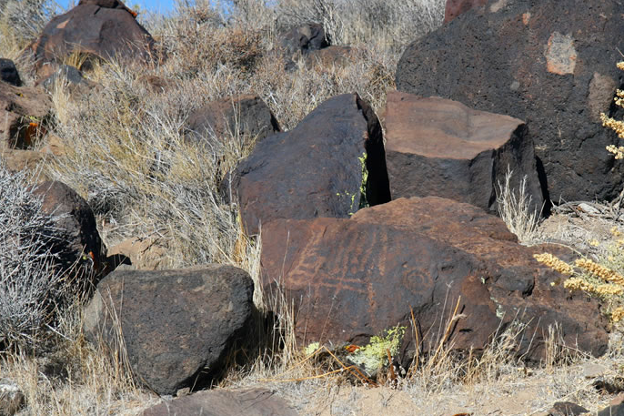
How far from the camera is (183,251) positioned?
5.30m

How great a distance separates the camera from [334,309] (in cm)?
360

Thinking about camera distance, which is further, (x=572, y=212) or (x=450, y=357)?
(x=572, y=212)

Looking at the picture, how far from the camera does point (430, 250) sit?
12.0ft

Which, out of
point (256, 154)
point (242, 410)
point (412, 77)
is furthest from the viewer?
point (412, 77)

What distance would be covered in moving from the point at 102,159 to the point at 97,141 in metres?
0.33

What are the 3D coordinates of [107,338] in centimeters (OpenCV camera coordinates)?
(-108, 69, 372)

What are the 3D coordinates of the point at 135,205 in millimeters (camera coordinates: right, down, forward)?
(-1538, -24, 6120)

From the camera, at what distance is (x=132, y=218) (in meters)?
6.02

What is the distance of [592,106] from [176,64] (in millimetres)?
5284

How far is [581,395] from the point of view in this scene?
3.21 m

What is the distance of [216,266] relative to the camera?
12.5 feet

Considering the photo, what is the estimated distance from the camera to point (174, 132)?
6.40 m

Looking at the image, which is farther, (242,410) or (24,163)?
(24,163)

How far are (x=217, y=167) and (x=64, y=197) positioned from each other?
160cm

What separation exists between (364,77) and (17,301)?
5.17 metres

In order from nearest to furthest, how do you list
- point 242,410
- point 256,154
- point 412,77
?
point 242,410 → point 256,154 → point 412,77

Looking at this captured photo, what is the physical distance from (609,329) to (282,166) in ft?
7.99

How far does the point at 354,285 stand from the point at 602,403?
126cm

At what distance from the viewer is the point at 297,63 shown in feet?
31.0

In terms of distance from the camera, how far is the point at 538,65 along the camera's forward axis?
572cm

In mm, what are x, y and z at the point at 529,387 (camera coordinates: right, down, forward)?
(1049, 863, 3410)

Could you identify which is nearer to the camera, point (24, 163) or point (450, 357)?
point (450, 357)
